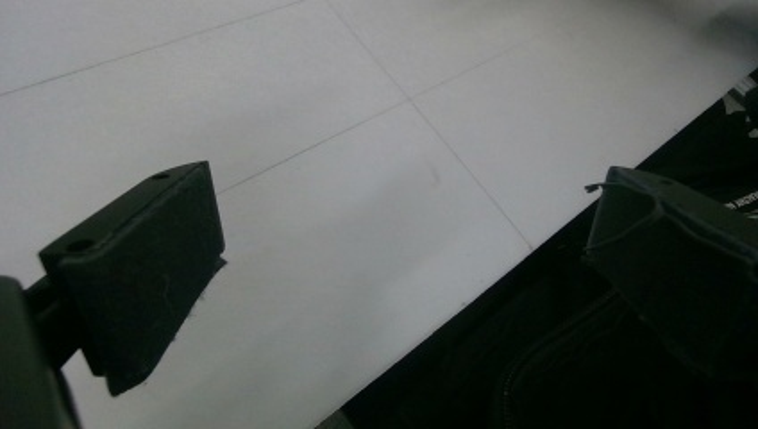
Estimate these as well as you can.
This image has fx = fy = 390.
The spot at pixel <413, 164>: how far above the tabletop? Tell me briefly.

It's 0.0 centimetres up.

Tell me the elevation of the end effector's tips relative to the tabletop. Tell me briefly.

I'd estimate 7.7 centimetres.

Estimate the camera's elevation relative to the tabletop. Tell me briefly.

It's 17.1 centimetres up.

